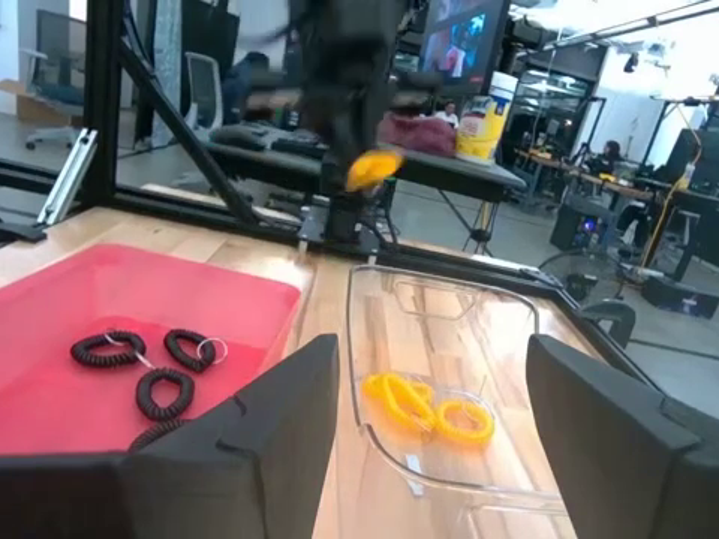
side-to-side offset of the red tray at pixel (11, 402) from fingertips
26.3 cm left
